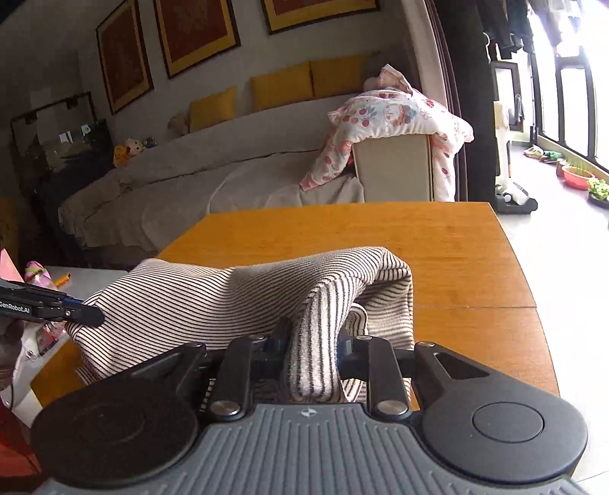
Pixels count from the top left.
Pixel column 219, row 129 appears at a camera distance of 165.4 centimetres.
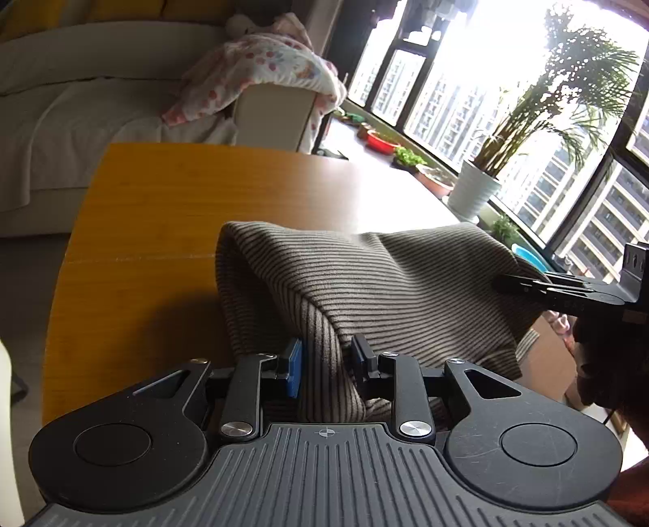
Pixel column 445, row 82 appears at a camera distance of 233.9 centimetres.
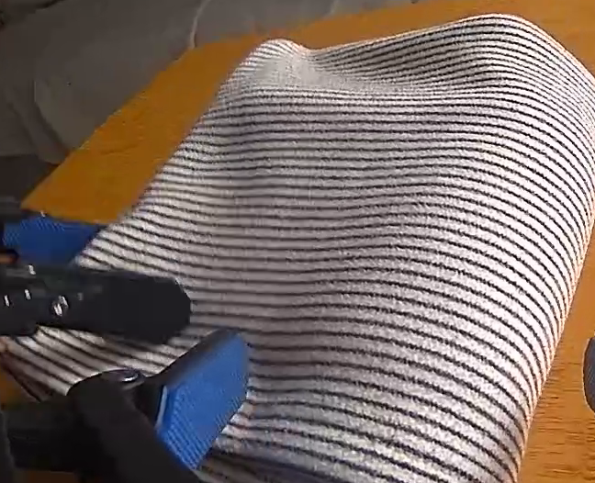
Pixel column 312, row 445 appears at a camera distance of 13.3 centimetres.
